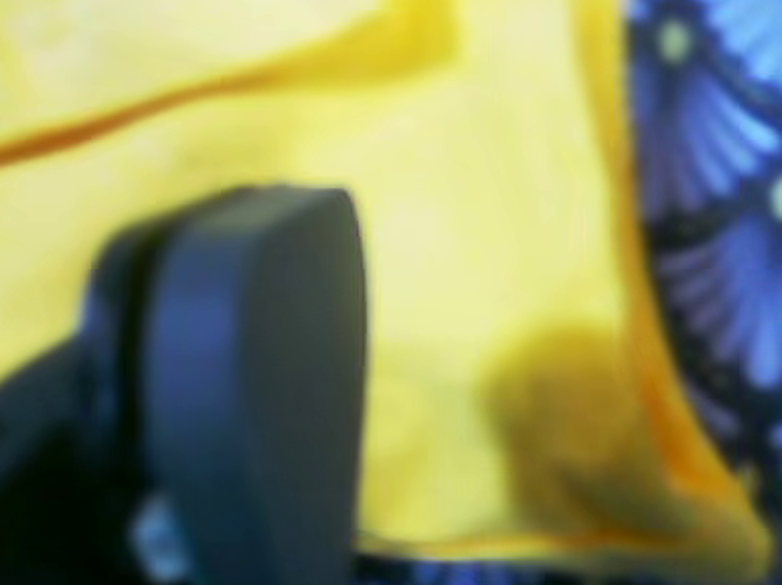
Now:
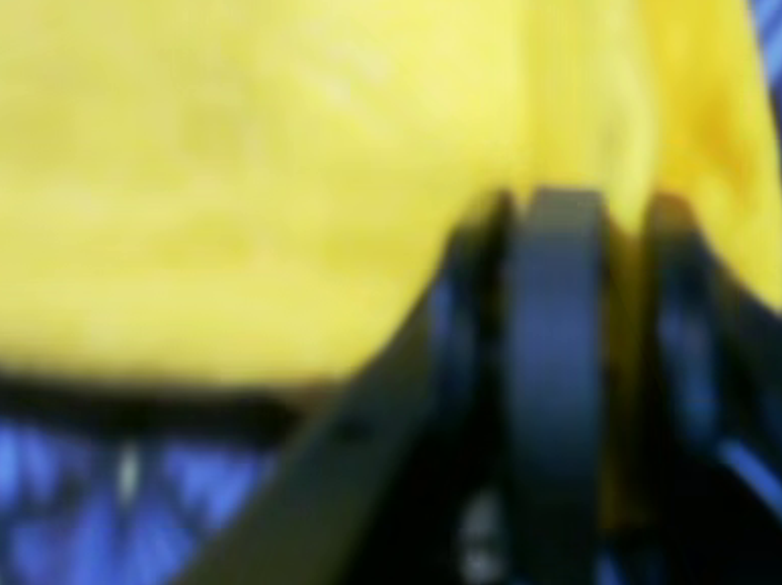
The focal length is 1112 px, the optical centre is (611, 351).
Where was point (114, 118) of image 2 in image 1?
hidden
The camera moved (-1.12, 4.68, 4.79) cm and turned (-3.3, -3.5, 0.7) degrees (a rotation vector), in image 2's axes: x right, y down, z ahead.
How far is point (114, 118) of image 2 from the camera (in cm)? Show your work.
Same point in image 1: hidden, so can't triangulate
Estimated depth ≈ 13.4 cm
